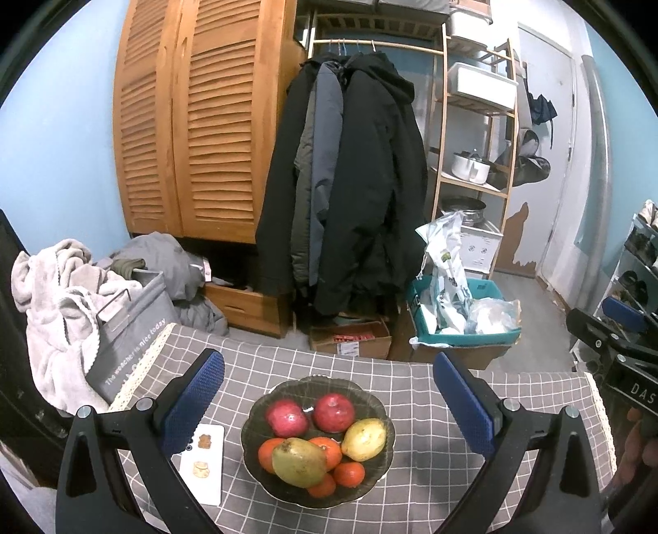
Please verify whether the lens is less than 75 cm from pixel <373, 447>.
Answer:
yep
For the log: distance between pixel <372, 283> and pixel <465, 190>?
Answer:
Looks like 66.9 cm.
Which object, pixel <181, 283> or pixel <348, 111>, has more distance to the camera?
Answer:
Pixel <181, 283> sits farther back.
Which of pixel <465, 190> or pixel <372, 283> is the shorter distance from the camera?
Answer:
That's pixel <372, 283>.
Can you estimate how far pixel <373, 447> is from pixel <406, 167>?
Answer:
It's about 63.5 cm.
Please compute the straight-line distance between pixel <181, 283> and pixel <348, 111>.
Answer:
~71.6 cm
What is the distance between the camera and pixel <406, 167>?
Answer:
About 60.2 cm.
